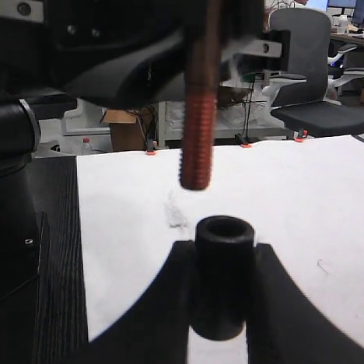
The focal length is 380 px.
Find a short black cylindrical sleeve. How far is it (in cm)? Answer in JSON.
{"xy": [220, 303], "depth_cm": 11.1}
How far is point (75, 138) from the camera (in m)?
2.564
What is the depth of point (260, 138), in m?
2.649
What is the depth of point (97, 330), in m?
0.330
